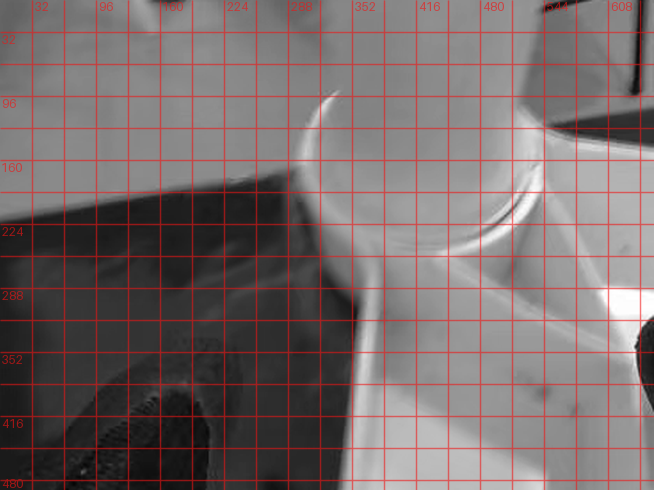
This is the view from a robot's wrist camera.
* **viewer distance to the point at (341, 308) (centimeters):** 17.7
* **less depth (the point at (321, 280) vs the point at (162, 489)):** point at (162, 489)
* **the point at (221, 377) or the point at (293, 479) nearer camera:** point at (221, 377)
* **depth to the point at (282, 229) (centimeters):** 18.9
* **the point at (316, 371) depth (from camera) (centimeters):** 16.8
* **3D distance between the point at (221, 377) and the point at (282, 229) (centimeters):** 10.2
